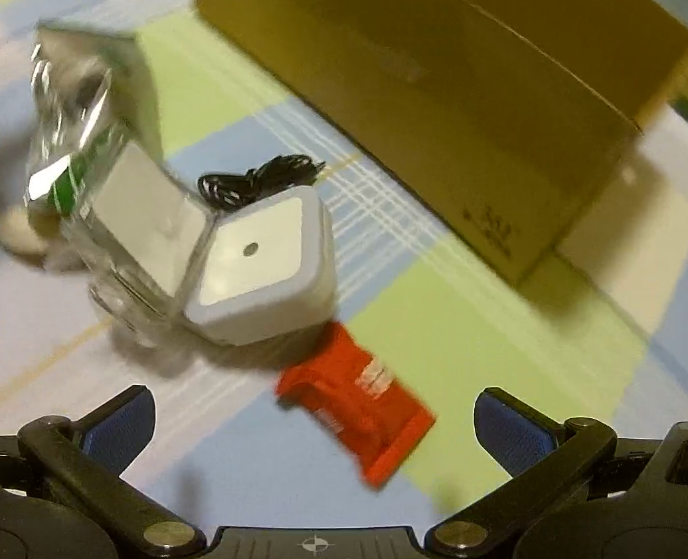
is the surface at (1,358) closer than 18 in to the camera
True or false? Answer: true
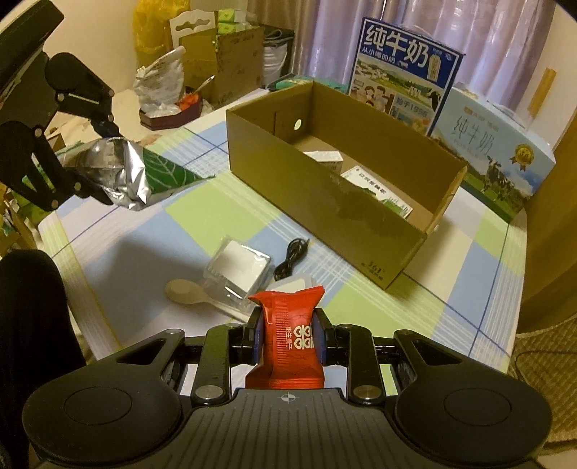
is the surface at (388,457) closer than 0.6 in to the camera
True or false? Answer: false
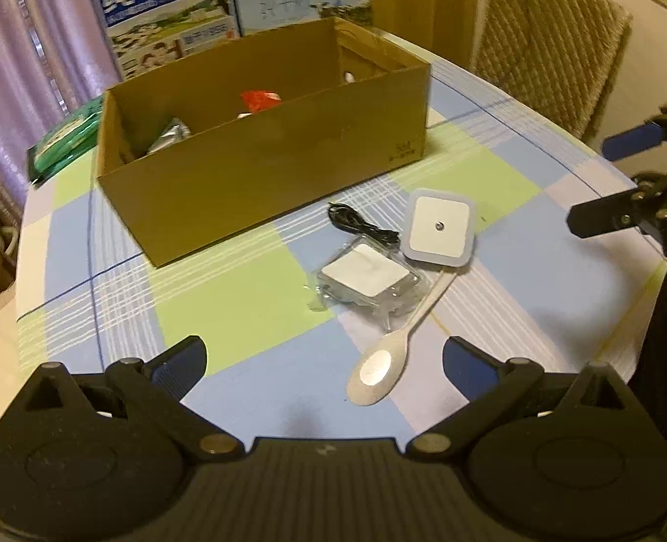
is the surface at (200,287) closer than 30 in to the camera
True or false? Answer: true
